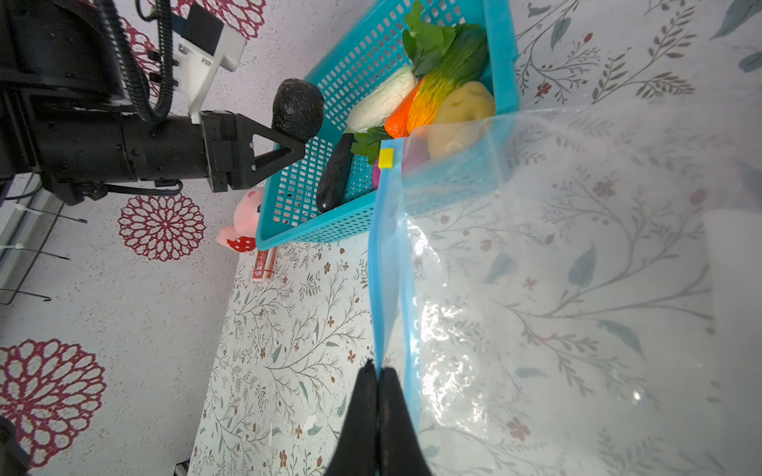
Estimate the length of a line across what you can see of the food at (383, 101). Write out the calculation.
Physical span ≈ 12.2 cm
Edge pixels: (349, 131), (414, 76)
Span in the image = √((414 - 349)² + (131 - 76)²) = 85 px
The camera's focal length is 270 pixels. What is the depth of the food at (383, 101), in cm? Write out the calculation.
Distance = focal length · physical span / span in the image = 270 · 12.2 / 85 = 38.8 cm
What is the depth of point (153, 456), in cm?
57.7
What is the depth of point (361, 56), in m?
0.369
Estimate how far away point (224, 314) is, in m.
0.725
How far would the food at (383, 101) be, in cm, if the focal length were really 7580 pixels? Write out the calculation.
Distance = focal length · physical span / span in the image = 7580 · 12.2 / 85 = 1088.0 cm
